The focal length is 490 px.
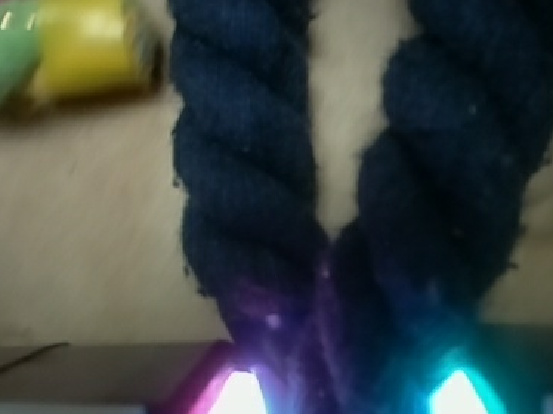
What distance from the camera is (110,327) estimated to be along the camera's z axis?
95 millimetres

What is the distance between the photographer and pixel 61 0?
0.084 meters

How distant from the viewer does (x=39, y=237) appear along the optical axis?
0.096 metres

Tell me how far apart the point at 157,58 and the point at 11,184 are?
0.122 ft

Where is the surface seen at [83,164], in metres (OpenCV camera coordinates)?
(-0.037, -0.008, 0.095)

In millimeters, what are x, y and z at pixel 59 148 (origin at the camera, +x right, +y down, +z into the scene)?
(-41, -11, 95)

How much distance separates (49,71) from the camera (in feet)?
0.280

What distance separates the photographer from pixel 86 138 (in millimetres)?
95

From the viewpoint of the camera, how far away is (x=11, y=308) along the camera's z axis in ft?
0.314

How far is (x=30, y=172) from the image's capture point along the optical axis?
0.096 m

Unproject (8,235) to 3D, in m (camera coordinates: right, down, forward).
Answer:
(-0.052, 0.006, 0.096)

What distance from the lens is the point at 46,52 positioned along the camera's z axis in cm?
8.4

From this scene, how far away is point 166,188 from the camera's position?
9.4 centimetres

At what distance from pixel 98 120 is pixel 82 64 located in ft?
0.042

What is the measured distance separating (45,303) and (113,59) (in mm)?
48

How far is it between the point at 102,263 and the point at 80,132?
0.083 ft

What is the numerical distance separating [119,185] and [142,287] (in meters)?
0.020

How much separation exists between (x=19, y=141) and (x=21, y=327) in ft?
0.117
